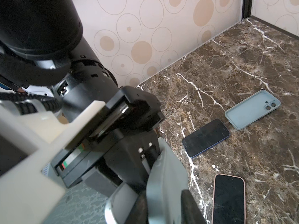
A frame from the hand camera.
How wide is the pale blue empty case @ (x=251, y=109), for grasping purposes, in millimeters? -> Probably around 77 mm.
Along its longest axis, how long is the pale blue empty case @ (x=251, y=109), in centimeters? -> I'd guess 16 cm.
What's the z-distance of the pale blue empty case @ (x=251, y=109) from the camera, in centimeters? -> Depth: 44 cm.
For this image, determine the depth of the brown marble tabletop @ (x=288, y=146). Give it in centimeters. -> That's 37 cm.
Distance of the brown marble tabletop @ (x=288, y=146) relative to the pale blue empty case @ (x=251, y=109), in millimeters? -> Best guess: 135 mm.
